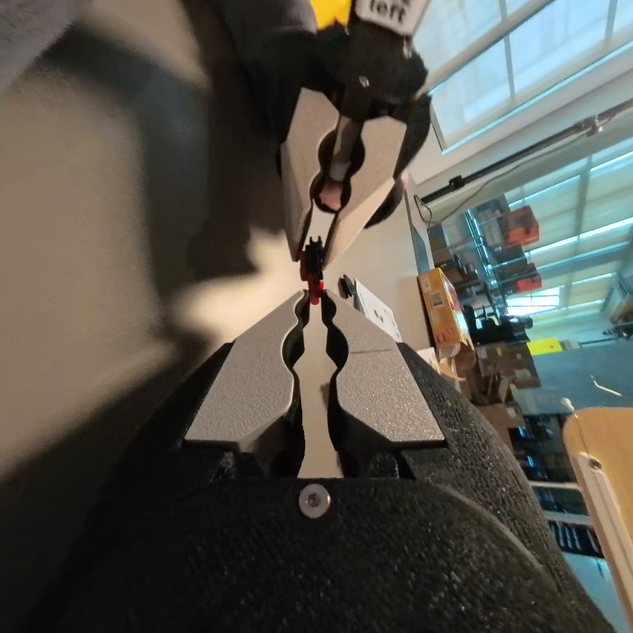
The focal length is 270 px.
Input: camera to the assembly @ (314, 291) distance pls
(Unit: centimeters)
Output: 14.0
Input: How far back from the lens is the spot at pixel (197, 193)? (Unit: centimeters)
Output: 16.8
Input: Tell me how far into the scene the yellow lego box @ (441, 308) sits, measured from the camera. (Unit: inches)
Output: 20.2
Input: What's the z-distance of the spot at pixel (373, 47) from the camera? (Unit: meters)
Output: 0.165
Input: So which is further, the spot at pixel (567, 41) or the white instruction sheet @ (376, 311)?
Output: spot at pixel (567, 41)
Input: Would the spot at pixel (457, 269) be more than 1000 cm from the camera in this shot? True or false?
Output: False
